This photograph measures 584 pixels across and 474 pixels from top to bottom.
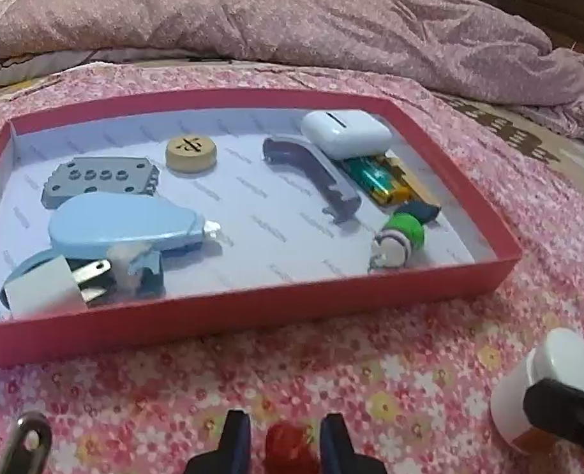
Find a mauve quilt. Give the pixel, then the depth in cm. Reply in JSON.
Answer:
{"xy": [232, 21], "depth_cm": 65.4}

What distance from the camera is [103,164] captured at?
212mm

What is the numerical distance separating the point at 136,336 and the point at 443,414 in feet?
0.426

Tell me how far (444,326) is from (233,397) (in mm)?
109

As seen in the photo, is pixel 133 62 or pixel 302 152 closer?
pixel 302 152

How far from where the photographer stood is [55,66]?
0.590 metres

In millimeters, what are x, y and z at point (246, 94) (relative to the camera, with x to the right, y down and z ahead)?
(-31, -104, 266)

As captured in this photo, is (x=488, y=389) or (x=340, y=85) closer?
(x=488, y=389)

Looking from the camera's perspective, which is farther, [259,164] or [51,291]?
[259,164]

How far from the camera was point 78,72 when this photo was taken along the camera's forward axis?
419mm

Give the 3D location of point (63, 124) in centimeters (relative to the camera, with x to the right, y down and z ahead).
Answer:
(-15.0, -8.4, 22.6)

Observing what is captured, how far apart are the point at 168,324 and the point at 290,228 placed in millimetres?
92

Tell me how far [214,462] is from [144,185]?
158 mm

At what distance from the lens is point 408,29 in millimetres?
684

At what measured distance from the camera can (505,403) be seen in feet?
0.442

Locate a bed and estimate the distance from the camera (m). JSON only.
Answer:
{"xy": [297, 386], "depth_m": 0.143}

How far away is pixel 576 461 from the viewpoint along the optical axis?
13.4 cm

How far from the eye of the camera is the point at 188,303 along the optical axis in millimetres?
128

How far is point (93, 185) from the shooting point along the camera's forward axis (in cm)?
19.7
